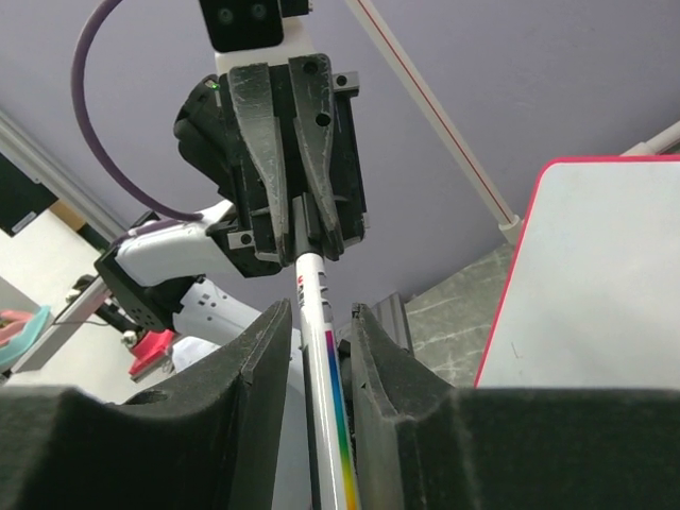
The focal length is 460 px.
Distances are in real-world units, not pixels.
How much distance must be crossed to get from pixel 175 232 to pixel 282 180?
0.292 metres

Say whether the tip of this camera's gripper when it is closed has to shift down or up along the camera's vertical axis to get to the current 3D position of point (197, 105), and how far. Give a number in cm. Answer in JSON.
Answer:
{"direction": "up", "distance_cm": 12.1}

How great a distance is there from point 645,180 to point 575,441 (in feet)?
1.481

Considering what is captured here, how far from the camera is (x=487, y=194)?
68.2 cm

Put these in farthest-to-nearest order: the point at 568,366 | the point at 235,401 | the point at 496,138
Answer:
1. the point at 496,138
2. the point at 568,366
3. the point at 235,401

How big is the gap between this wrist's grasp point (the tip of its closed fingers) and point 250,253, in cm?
25.0

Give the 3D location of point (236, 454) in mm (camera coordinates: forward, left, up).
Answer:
(70, 16, -30)

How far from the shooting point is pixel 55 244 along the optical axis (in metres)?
3.382

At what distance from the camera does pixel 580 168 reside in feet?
1.536

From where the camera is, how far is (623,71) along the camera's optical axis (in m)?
0.662

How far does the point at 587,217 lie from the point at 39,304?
3.326m

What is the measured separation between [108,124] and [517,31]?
2.010 feet

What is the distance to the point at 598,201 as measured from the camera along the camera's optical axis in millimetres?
440

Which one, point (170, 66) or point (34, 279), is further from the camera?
point (34, 279)

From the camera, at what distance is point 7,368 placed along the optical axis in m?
2.640

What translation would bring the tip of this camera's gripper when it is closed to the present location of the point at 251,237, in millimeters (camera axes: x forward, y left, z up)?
(105, 42, 28)

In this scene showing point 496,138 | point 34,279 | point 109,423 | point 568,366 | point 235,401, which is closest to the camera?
point 109,423

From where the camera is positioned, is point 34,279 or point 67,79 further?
point 34,279

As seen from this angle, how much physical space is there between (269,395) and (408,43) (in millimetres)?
638

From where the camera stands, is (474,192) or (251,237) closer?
(251,237)

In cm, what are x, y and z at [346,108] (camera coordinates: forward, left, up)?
(25.6, -0.4, 8.1)

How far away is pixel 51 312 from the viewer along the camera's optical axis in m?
2.870

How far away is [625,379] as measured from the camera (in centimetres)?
37.9

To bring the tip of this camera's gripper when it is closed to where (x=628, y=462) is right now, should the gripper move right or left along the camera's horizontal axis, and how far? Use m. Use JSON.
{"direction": "right", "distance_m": 0.026}

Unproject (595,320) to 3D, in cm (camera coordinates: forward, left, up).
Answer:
(41.6, -23.1, -5.9)

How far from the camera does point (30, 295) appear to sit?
2.916 metres

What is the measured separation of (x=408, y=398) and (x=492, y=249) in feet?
2.525
